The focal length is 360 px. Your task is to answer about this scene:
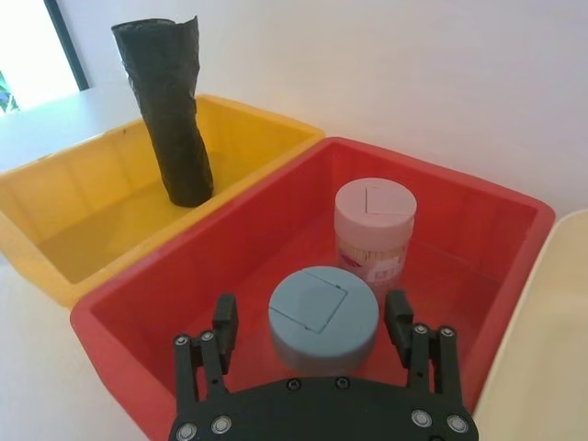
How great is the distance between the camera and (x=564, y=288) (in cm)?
24.7

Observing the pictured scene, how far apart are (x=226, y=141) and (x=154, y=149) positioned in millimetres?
109

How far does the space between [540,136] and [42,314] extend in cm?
41.1

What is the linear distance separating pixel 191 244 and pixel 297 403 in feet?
0.462

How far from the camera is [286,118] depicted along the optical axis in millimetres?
360

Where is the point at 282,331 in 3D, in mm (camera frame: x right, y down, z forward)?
(-6, 46, 151)

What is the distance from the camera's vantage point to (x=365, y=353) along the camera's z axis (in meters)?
0.150

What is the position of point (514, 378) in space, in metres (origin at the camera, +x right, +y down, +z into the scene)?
(0.129, 0.093, 0.212)

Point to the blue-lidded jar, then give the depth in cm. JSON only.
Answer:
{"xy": [322, 313], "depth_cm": 15.6}

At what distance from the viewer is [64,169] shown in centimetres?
32.2

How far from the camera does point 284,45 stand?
0.399m

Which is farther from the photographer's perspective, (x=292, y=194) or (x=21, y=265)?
(x=292, y=194)

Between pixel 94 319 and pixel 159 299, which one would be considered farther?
pixel 159 299

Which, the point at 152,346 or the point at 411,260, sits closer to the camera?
the point at 152,346

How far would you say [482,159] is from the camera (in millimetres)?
325

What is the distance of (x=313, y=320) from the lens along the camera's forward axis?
0.504 ft

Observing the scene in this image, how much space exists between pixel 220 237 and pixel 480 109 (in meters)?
0.241

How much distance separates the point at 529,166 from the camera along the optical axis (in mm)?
304
